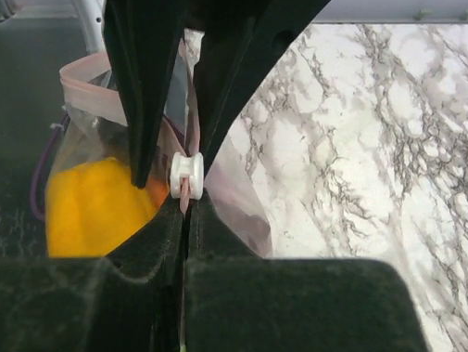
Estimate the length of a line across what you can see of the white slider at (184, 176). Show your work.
Actual size ≈ 1.1 cm
Edge pixels: (170, 176), (203, 176)
Apparent size = 203 - 170 = 33 px
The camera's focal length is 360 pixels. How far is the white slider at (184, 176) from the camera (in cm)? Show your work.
Distance = focal length · actual size / apparent size = 360 · 1.1 / 33 = 12.0 cm
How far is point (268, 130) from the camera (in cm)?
54.6
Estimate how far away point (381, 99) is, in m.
0.592
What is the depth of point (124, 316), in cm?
4.6
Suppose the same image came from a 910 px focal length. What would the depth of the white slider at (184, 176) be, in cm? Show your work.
Distance = focal length · actual size / apparent size = 910 · 1.1 / 33 = 30.3 cm
